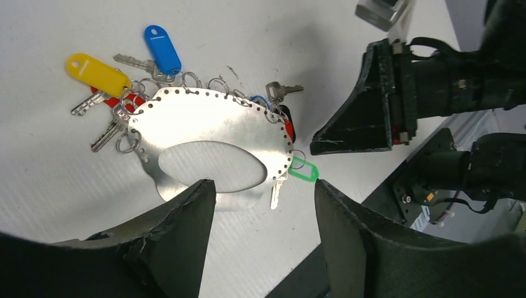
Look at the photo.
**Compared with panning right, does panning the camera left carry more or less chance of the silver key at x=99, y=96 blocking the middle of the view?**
more

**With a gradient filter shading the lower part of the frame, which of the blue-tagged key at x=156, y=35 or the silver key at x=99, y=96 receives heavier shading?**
the silver key

